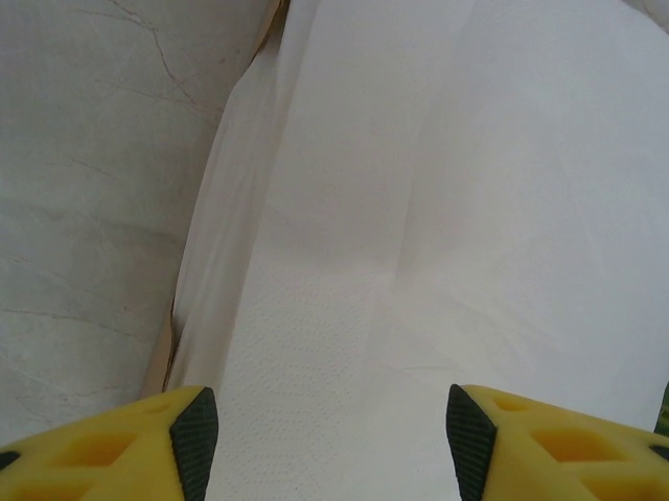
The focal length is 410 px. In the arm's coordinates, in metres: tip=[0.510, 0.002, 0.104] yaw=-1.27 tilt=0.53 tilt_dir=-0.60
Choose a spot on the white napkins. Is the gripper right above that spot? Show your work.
White napkins: at (418, 209)
Spot straight below the gripper: (305, 378)
Error right in the image ≈ 0.035 m
Error up in the image ≈ 0.042 m
Image right, in the arm's axes = (cos(yaw), sin(yaw)) = (cos(-1.27), sin(-1.27)) = (0.296, -0.955)
Image up, in the arm's axes = (-sin(yaw), cos(yaw)) = (0.955, 0.296)
Move = error right * image right + error up * image up = 0.035 * (0.296, -0.955) + 0.042 * (0.955, 0.296) = (0.050, -0.021) m
New position = tip + move = (0.510, 0.002) + (0.050, -0.021) = (0.560, -0.019) m
Length of the move = sqrt(0.050^2 + (-0.021)^2) = 0.054 m
Lined up (within 0.02 m)? 0.054 >= 0.02, so no
